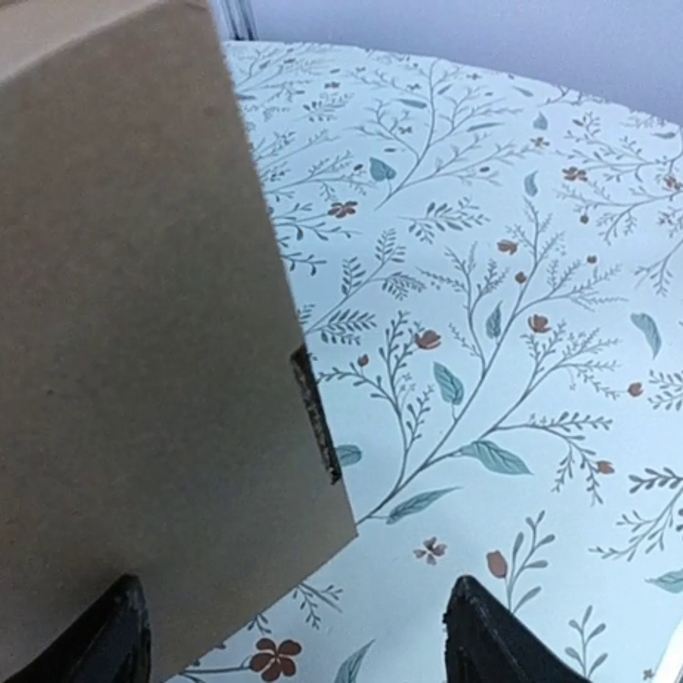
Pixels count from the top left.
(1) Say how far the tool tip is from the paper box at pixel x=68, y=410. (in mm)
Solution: 61 millimeters from the fingertips.
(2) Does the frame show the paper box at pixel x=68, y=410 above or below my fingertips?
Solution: In the frame, the paper box at pixel x=68, y=410 is above the fingertips.
